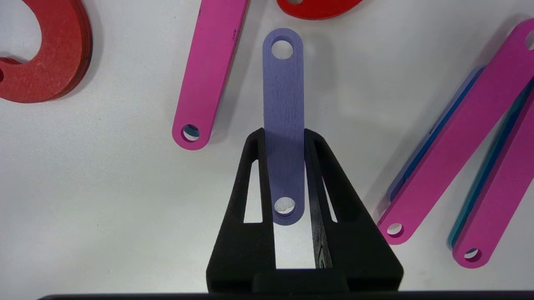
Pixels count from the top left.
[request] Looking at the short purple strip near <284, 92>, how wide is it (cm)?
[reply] Roughly 1.8 cm.
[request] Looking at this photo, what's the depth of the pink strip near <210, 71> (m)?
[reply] 0.132 m, roughly.
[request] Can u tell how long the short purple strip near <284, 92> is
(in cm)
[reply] Looks like 8.7 cm.
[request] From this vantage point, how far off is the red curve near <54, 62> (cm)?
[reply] Depth: 13.5 cm.
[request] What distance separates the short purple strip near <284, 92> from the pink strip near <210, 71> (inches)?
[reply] About 1.6 in, straight-line.
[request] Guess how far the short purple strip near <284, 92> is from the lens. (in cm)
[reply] Depth: 11.7 cm.
